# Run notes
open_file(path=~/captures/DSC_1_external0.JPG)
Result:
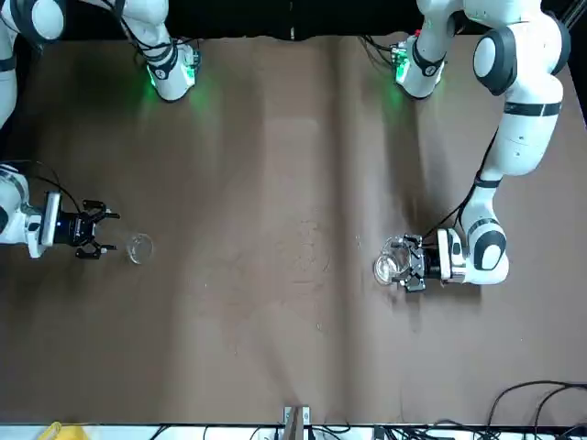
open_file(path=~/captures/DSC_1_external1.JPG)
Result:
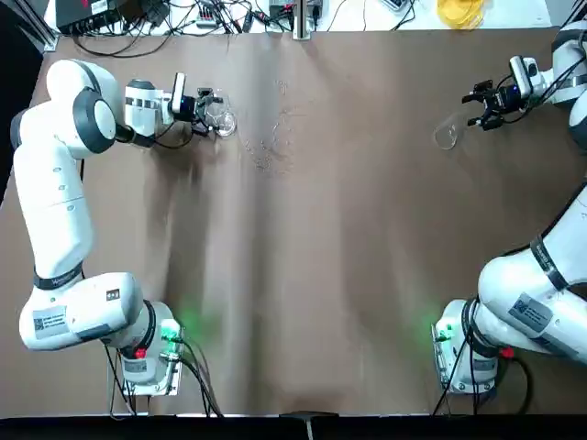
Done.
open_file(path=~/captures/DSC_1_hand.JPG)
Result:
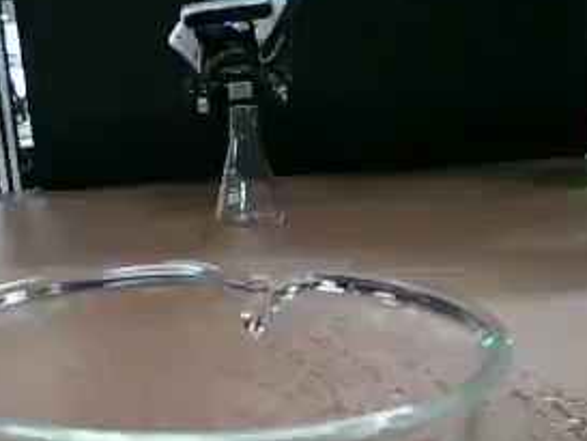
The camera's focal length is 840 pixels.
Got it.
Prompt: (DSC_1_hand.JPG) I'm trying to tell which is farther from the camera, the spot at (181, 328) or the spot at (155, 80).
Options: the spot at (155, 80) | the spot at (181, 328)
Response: the spot at (155, 80)

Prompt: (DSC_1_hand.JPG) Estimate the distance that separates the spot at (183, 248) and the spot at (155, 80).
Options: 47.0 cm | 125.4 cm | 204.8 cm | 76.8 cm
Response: 76.8 cm

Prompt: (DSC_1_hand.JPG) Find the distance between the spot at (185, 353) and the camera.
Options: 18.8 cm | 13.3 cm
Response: 18.8 cm

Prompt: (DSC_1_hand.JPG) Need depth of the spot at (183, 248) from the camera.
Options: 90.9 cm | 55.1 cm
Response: 90.9 cm

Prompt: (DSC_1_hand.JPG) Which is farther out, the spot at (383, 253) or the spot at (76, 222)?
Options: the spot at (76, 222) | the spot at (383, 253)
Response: the spot at (76, 222)

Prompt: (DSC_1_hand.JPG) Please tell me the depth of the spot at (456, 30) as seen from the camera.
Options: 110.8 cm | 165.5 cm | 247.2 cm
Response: 165.5 cm

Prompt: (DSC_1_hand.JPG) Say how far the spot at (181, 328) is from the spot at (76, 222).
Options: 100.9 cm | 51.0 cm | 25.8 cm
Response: 100.9 cm

